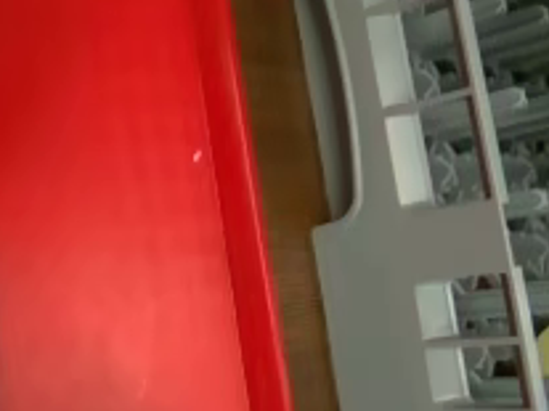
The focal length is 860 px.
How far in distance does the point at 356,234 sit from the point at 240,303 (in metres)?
0.078

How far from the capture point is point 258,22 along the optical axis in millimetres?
472

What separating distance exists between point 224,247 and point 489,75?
11.13 inches

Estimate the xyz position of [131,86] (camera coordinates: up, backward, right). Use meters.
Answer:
(0.055, -0.389, -0.066)

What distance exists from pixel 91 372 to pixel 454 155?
0.207m

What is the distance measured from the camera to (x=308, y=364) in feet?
1.495

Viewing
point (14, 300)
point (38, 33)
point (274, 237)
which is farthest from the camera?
point (274, 237)

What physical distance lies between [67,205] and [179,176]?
6.8cm

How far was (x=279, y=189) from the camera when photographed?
462mm

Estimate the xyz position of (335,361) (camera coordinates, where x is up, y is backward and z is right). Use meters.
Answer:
(-0.082, -0.469, 0.029)

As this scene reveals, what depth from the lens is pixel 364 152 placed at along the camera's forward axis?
455 mm

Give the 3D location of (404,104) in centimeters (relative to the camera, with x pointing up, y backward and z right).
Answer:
(5.0, -44.5, 6.1)

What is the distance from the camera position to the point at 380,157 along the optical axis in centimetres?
44.9

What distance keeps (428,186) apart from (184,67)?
0.436 feet

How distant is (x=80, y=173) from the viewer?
0.359 meters

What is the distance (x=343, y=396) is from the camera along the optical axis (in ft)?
1.531

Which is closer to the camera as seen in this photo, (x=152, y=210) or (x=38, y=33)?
(x=38, y=33)

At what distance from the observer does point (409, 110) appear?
1.458 ft

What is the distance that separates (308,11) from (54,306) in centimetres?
23.7

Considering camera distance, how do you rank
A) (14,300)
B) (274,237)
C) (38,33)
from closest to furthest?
(14,300)
(38,33)
(274,237)

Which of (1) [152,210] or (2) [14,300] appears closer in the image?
(2) [14,300]

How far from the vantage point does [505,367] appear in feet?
1.427
